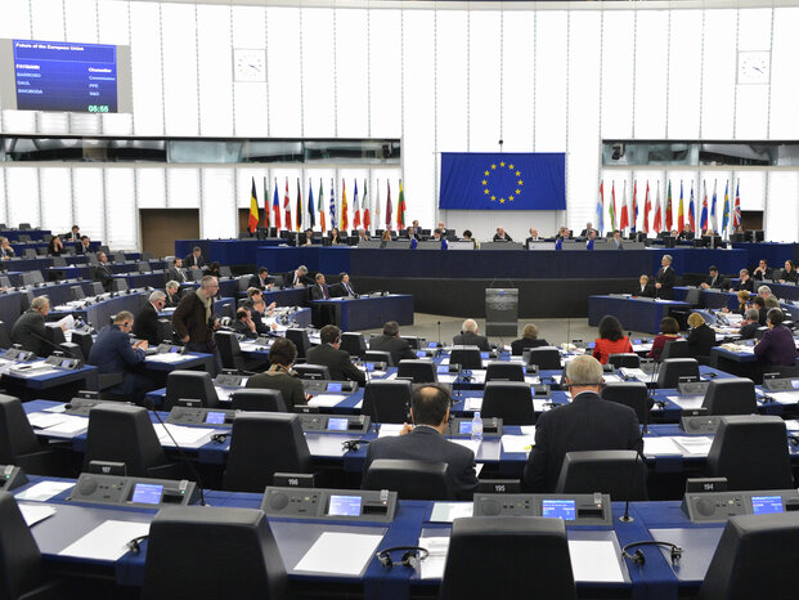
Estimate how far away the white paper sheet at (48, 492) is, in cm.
391.4
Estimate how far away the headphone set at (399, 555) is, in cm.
315.6
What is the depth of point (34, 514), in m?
3.596
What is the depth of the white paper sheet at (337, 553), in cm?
320.0
